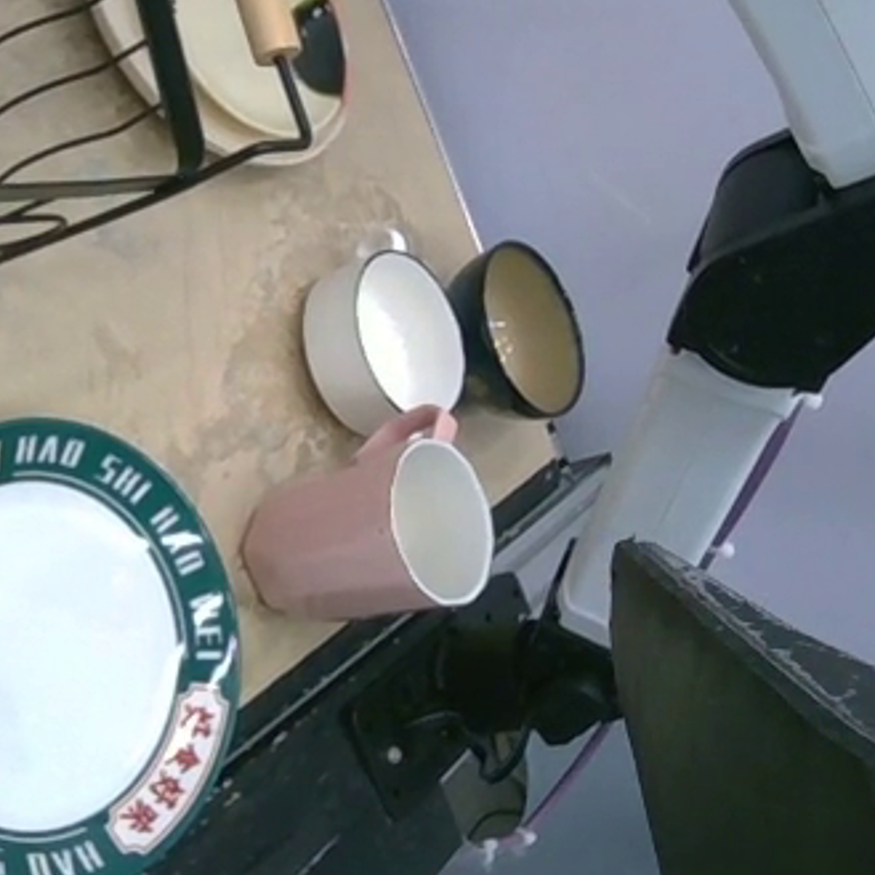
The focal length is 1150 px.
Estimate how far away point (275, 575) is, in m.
0.593
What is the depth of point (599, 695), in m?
0.593
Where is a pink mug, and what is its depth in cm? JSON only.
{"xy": [368, 543], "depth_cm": 54.0}
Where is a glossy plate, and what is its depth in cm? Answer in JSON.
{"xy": [94, 692], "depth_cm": 50.9}
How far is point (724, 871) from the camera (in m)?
0.103
